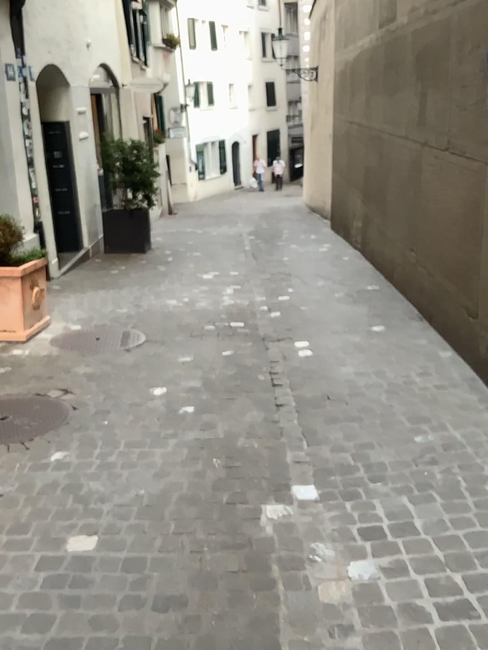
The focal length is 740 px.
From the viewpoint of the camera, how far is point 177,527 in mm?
2791

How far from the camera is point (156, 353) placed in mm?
4954

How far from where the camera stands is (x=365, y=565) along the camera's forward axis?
254cm

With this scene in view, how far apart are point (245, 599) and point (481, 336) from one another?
224 centimetres

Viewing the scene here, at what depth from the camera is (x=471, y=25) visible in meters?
4.22

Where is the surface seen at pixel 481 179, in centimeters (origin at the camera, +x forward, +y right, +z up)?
(404, 129, 80)

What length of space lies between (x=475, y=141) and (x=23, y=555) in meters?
3.24

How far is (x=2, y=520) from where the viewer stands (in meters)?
2.85

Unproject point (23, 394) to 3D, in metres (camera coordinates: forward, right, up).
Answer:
(4.26, -1.29, -0.41)

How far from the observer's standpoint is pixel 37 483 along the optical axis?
3.15 meters

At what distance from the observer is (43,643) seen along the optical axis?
217cm

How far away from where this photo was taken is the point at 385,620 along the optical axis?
2.27 meters

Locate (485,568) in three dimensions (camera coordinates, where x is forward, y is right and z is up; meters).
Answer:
(2.49, 0.79, -0.80)

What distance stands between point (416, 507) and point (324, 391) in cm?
136

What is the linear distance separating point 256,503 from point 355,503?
15.4 inches

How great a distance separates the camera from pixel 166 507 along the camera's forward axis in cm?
294
